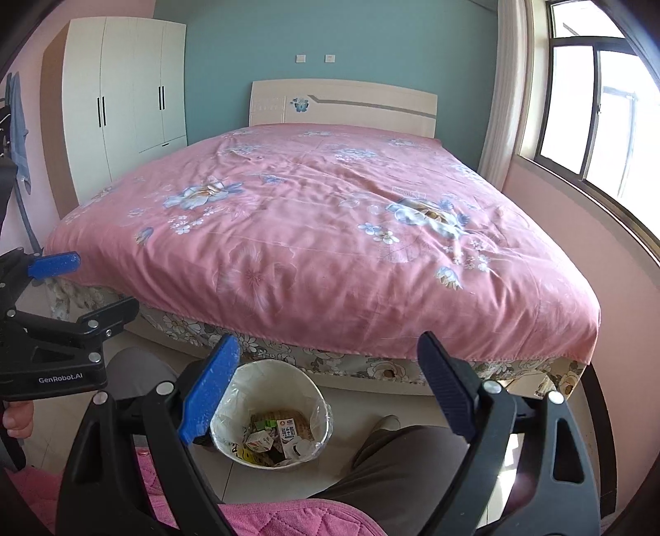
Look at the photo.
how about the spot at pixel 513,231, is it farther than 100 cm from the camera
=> No.
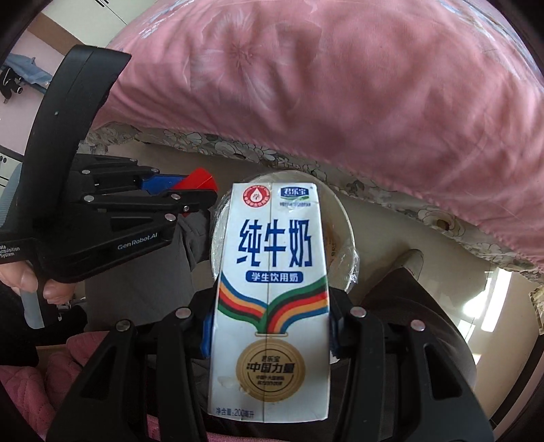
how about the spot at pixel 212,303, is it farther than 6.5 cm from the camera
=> Yes.
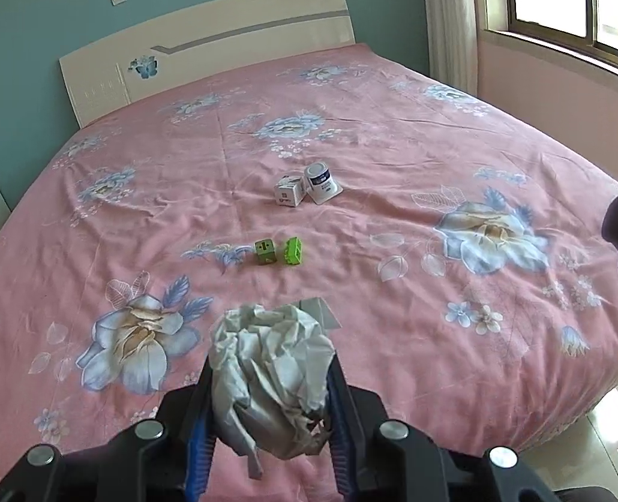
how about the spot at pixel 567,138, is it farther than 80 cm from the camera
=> Yes.
